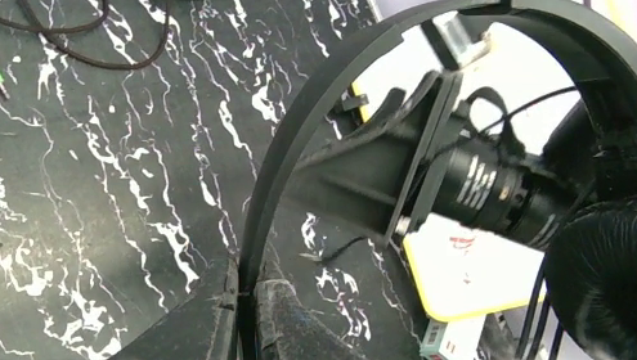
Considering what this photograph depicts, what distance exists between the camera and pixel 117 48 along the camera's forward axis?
1.712 feet

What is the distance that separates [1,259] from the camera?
41.0 centimetres

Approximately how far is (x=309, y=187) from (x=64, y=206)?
0.25 meters

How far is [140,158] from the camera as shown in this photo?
1.666 ft

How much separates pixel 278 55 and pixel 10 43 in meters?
0.29

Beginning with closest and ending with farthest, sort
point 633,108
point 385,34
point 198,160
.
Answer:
1. point 385,34
2. point 633,108
3. point 198,160

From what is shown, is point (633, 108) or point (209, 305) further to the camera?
point (633, 108)

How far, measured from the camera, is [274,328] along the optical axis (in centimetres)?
9.2

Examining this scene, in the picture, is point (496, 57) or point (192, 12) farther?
point (496, 57)

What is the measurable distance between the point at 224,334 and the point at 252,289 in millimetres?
37

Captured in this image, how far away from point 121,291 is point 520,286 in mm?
435

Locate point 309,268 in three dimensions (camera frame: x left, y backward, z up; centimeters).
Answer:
(1.1, -59.7, -9.5)

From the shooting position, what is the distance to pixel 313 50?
0.69 m

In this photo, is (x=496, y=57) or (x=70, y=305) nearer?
(x=70, y=305)

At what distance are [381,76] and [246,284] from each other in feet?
1.85

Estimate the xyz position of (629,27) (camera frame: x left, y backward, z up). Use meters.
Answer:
(-0.325, -0.628, 0.160)

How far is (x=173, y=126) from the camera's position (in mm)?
538

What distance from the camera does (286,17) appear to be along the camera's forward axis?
67.2cm

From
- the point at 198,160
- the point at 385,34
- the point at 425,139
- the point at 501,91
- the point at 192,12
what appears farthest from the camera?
the point at 501,91

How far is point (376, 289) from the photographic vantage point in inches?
25.62

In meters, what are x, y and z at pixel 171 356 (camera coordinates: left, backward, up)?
(0.021, -0.078, -0.026)

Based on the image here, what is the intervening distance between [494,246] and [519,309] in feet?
0.65

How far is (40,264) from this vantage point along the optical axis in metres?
0.43
